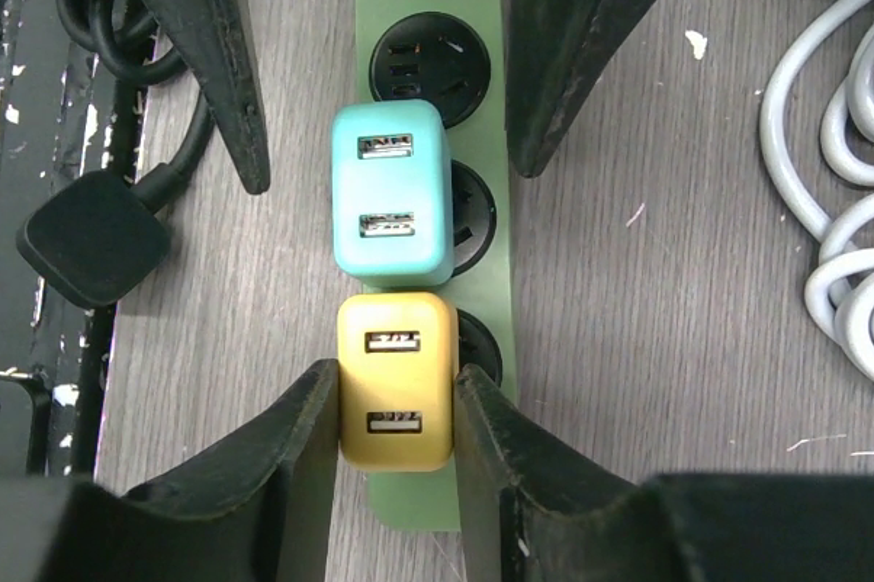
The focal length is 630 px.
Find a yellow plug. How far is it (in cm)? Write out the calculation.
Position in the image: (398, 362)
Endpoints: (397, 293), (397, 470)
Size in the image = 470 - 293 = 177 px
Physical size ≈ 3.9 cm
Depth = focal length × physical size / size in the image = 630 × 3.9 / 177 = 13.9 cm
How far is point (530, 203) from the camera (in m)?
0.217
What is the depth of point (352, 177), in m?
0.141
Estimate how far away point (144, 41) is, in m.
0.223
